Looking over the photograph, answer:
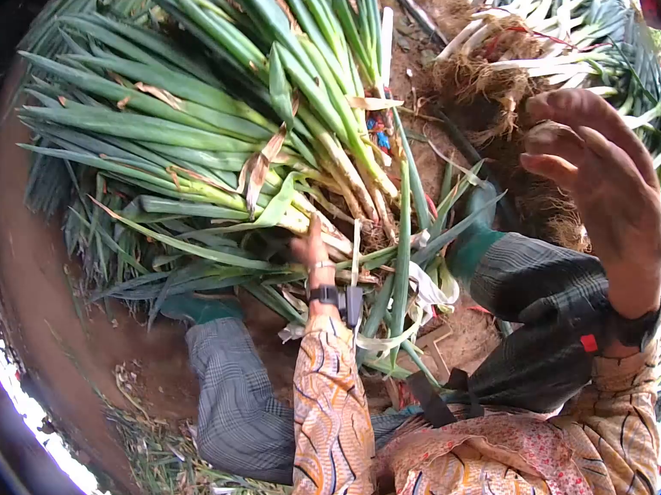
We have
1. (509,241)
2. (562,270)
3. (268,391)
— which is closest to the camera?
(562,270)

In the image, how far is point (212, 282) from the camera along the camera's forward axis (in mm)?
637

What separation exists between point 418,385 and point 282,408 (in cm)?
23.6

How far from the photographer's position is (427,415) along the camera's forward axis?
312 mm

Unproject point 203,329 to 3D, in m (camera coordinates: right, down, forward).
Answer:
(-0.291, 0.187, 0.536)

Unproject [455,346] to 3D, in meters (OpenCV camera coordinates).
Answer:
(0.359, 0.292, 0.669)

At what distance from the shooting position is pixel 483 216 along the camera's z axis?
1.674 feet

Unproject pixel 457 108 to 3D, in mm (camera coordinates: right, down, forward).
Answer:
(300, -333, 518)

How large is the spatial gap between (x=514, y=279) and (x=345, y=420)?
28.5 cm

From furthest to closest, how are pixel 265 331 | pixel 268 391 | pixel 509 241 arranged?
pixel 265 331, pixel 268 391, pixel 509 241

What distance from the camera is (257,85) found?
1.117 ft

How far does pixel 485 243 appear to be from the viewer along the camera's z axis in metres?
0.44

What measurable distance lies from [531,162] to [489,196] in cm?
45.0

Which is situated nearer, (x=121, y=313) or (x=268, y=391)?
(x=268, y=391)

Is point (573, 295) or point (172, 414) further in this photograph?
point (172, 414)

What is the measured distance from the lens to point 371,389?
2.481ft

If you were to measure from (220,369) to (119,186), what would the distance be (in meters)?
0.41

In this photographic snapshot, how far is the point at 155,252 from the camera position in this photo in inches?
22.14

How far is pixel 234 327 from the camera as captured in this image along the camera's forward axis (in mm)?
577

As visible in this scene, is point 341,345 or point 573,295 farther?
point 341,345

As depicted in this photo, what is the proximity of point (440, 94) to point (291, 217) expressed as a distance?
0.45m

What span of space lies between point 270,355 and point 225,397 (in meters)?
0.41

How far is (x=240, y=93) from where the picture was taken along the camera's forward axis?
0.38 metres
